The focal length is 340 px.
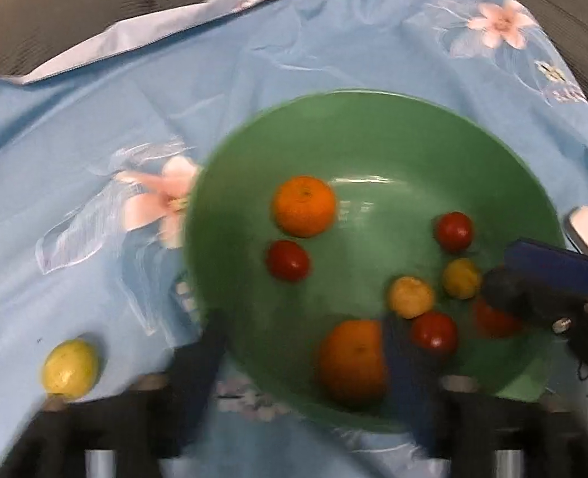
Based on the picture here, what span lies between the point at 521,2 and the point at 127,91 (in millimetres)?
647

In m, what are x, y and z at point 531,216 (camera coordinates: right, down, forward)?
(0.147, -0.013, 0.174)

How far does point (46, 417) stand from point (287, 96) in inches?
13.33

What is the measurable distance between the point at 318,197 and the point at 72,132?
305 millimetres

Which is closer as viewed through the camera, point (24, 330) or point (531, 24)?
point (24, 330)

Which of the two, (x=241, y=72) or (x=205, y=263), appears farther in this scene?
(x=241, y=72)

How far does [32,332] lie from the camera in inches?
7.83

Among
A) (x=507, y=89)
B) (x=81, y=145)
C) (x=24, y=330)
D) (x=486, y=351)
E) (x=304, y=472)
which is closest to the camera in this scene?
(x=304, y=472)

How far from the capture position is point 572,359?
6.65 inches

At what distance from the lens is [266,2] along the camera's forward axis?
0.428 meters

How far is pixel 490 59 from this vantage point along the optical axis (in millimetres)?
415

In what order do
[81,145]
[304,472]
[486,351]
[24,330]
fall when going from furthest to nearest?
[81,145] > [24,330] > [486,351] > [304,472]

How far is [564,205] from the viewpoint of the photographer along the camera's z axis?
0.864ft

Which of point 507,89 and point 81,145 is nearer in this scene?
point 81,145

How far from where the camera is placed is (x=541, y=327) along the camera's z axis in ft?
0.313

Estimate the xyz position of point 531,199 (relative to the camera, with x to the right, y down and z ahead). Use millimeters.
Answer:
(146, -24, 172)

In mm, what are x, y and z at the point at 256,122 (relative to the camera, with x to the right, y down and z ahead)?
(-23, -71, 198)

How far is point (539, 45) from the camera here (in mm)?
360

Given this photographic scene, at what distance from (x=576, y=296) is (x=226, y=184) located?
0.181 m

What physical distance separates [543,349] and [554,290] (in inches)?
1.52

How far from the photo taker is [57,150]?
305 millimetres

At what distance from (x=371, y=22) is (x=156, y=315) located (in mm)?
531

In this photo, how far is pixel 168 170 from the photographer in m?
0.262
